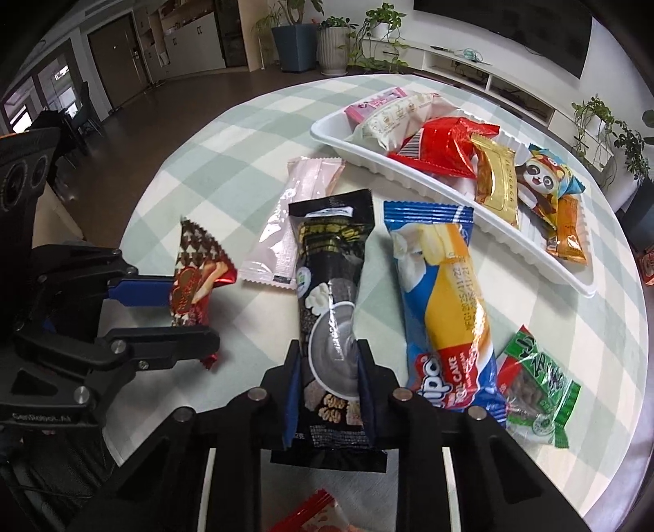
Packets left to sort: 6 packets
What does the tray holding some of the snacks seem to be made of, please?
The tray seems to be made of plastic.
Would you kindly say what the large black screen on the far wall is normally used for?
Watching programmes and films
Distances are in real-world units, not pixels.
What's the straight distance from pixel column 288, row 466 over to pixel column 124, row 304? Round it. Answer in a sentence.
As the crow flies, pixel column 288, row 466 to pixel column 124, row 304 is 13cm.
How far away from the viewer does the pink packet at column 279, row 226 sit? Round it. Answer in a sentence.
Measured from the camera, the pink packet at column 279, row 226 is 15cm away.
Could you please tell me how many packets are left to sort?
6 packets
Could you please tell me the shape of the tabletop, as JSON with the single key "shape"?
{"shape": "round"}
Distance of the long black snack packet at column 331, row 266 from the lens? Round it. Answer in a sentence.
The range from the camera to the long black snack packet at column 331, row 266 is 12cm.
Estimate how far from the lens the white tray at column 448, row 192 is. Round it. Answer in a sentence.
The white tray at column 448, row 192 appears at a camera distance of 14cm.
